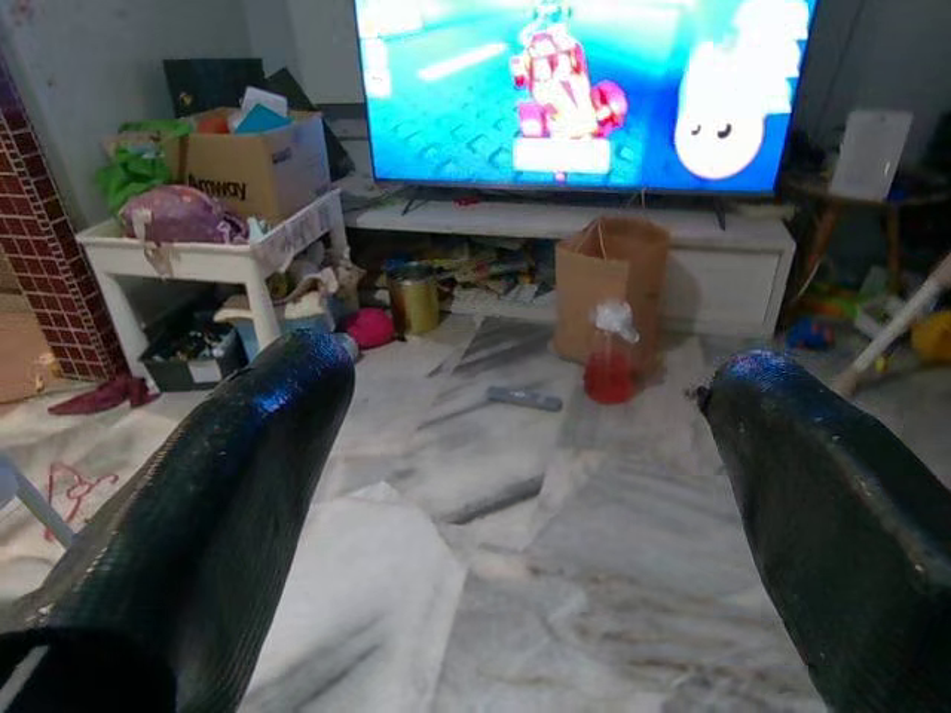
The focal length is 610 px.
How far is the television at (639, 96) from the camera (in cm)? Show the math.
Real span ≈ 110.2 cm
Edge pixels: (366, 96), (794, 96)
Span in pixels = 794 - 366 = 428 px
Distance = focal length * real span / span in pixels = 610 * 110.2 / 428 = 157.1 cm
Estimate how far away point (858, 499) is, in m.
0.066
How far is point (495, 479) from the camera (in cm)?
119.6
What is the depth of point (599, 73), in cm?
151.8
